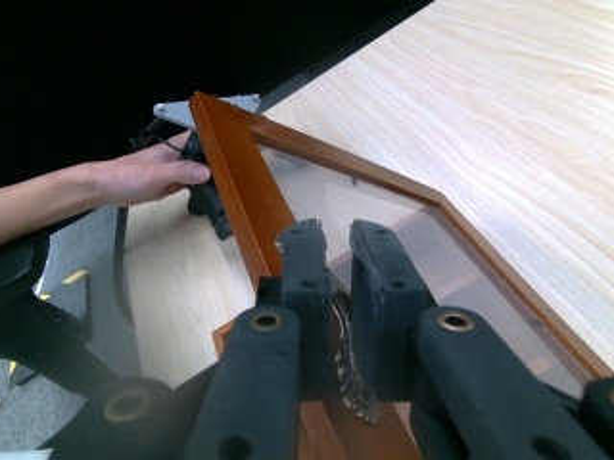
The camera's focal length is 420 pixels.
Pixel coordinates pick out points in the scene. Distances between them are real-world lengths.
Distance between the point at (446, 368) and the point at (261, 365) please
A rough figure will do. Reply in plain English.
The real-world distance between the point at (446, 368) and the point at (261, 365) is approximately 0.03 m.

Distance between the point at (444, 75) and the point at (2, 380) please
A rough figure will do. Reply in plain English.
The real-world distance between the point at (444, 75) and the point at (2, 380) is approximately 1.74 m.

Distance between the point at (486, 183) and the point at (469, 138) please
A rough figure will do. Reply in plain English.
The real-world distance between the point at (486, 183) and the point at (469, 138) is approximately 0.06 m.

Is the point at (444, 75) less than 0.2 m away from where the picture was taken?
No

